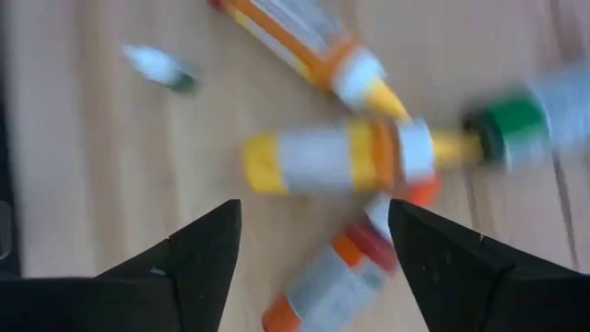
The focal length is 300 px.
I need to move sideways to line up with the pale label at (336, 160), and the move is 0.9 centimeters to the right.
The three-part move needed to put the fingertips on the green-capped bottle at (525, 121) is 8.9 centimeters to the right, 2.9 centimeters up and 3.1 centimeters forward.
To point right at the orange-capped bottle at (304, 41), I need to shift 0.6 centimeters to the left and 6.1 centimeters up.
Depth-wise, along the approach, the orange-capped bottle at (304, 41) lies in front of the fingers by 6.4 centimeters.
Projected onto the approach axis, the distance from the fingertips to the pale label at (336, 160) comes to 4.0 centimeters.
The up/down move of the end effector in its own frame that lines it up with the pale label at (336, 160) is 0.8 centimeters up.
